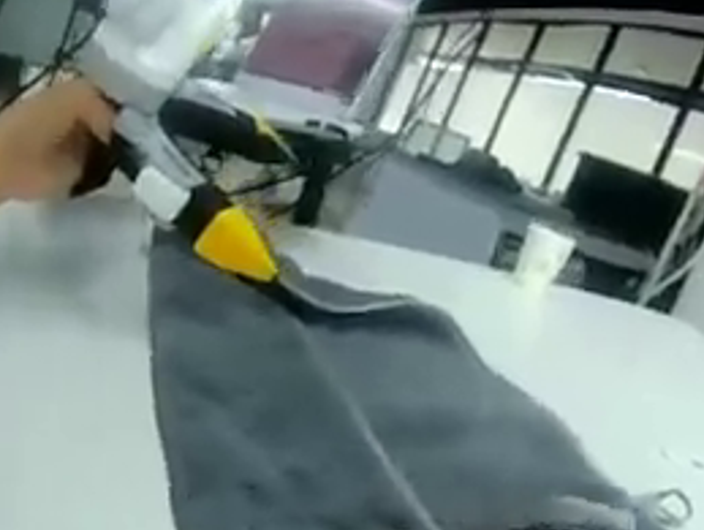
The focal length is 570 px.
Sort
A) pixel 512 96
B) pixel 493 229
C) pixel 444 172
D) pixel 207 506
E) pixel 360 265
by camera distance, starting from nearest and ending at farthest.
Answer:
pixel 207 506 < pixel 360 265 < pixel 493 229 < pixel 444 172 < pixel 512 96

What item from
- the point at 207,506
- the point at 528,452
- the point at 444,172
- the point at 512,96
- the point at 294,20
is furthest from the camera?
the point at 512,96

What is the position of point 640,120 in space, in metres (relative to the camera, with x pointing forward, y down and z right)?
(3.740, -1.132, 1.996)

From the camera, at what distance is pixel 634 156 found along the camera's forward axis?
12.224 ft

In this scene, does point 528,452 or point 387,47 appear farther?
point 387,47

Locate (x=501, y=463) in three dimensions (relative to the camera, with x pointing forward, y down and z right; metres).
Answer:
(0.280, 0.104, 0.076)

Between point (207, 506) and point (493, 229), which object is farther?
point (493, 229)

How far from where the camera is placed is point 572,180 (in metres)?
3.84

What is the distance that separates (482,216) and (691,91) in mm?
2247

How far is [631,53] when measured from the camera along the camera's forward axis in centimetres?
390.4

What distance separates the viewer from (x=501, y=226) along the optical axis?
2.29 m

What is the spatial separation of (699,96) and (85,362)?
4055mm

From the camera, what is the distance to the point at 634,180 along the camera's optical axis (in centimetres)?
325.1

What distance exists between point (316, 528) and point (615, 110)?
14.572 feet

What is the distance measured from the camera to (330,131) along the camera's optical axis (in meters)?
0.56

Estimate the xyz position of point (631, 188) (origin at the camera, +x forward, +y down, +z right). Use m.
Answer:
(3.250, -0.524, 1.684)

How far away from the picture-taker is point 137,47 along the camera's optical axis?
31.6cm

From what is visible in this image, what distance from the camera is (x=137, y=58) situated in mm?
316

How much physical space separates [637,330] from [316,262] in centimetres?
49.6

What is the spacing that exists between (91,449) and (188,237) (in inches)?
5.55

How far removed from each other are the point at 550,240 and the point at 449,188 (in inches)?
72.15

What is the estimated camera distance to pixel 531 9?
4700mm
